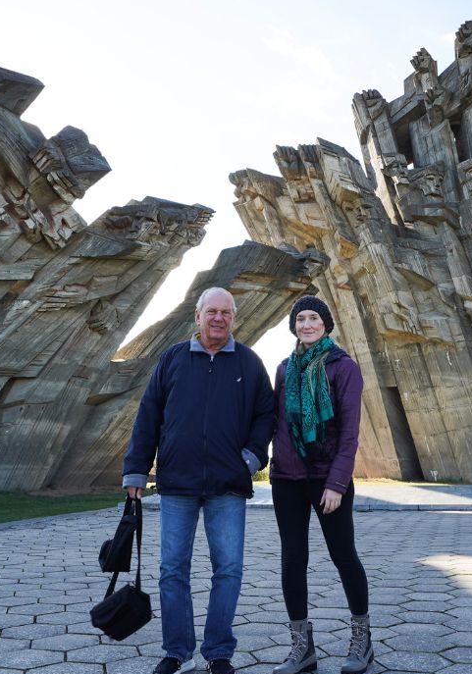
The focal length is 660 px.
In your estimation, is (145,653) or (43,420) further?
(43,420)

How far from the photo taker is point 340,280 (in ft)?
70.6

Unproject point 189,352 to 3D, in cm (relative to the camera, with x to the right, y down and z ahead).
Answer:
(-23, 8, 334)

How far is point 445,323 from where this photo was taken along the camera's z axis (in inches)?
780

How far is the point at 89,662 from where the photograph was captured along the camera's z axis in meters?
3.15

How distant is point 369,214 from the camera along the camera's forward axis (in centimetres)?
2056

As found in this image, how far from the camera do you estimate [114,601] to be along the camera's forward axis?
9.54 ft

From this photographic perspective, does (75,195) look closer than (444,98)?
Yes

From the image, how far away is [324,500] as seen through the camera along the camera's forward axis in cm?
296

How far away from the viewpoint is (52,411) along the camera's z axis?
14.7 m

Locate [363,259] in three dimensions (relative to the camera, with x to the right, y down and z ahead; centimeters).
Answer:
(401, -244, 2064)

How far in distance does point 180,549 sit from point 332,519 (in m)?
0.73

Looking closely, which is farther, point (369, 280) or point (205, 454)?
point (369, 280)

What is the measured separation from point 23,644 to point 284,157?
64.5ft

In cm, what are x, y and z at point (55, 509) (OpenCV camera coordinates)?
(-324, 309, 1195)

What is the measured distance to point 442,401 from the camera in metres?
19.7

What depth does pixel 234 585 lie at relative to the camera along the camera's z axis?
3.07m

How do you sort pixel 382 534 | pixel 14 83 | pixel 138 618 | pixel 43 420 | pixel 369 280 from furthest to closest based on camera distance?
pixel 369 280 > pixel 43 420 > pixel 14 83 > pixel 382 534 > pixel 138 618

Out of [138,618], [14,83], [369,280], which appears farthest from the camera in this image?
[369,280]

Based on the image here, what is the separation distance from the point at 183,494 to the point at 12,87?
11017 mm

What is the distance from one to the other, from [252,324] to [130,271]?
388 centimetres

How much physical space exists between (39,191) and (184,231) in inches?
140

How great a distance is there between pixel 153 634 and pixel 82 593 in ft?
3.98
